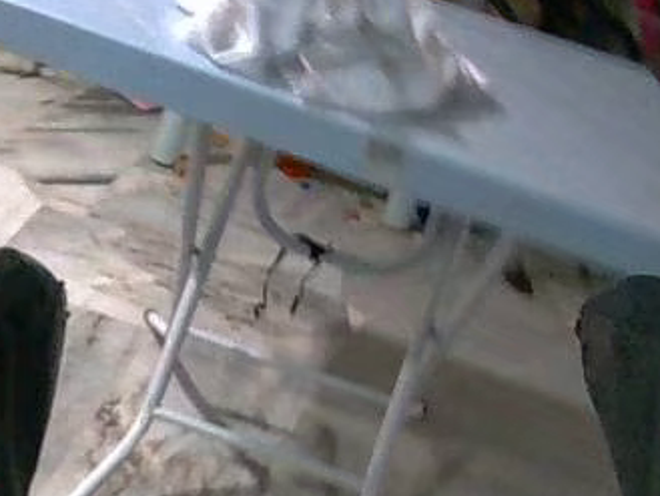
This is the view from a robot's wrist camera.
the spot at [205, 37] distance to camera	25 inches
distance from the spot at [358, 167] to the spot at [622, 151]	13 inches
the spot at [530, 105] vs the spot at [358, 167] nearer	the spot at [358, 167]
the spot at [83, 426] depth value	49 inches
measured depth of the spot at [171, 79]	25 inches
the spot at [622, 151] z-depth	32 inches
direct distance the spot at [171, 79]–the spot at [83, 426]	31 inches
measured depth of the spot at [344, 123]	25 inches
